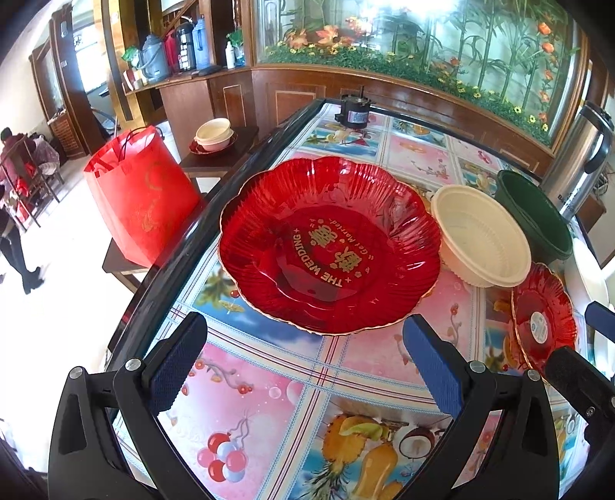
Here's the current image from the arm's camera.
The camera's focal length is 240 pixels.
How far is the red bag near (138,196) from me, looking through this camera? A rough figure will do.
39 cm from the camera.

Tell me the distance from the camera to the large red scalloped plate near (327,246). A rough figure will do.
The camera is 24 cm from the large red scalloped plate near (327,246).

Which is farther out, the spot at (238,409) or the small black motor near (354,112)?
The small black motor near (354,112) is the farther one.

